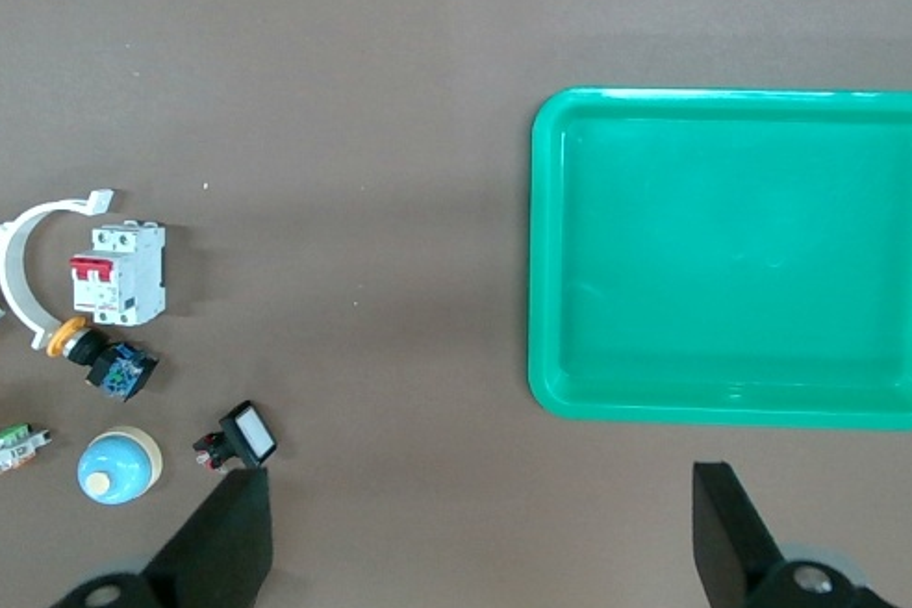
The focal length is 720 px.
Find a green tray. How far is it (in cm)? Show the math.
Location: (749, 254)
Endpoints: (749, 423), (756, 91)
Apparent span = √((756 - 749)² + (423 - 91)²) = 332 px
Real span ≈ 26.2 cm
Distance = focal length · real span / apparent span = 720 · 26.2 / 332 = 56.8 cm
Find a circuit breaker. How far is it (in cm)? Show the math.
Location: (119, 286)
Endpoints: (117, 225), (119, 323)
Apparent span = √((119 - 117)² + (323 - 225)²) = 98 px
Real span ≈ 7.7 cm
Distance = focal length · real span / apparent span = 720 · 7.7 / 98 = 56.6 cm
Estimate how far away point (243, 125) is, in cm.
58.6
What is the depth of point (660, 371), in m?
0.595
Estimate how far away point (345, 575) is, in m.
0.643
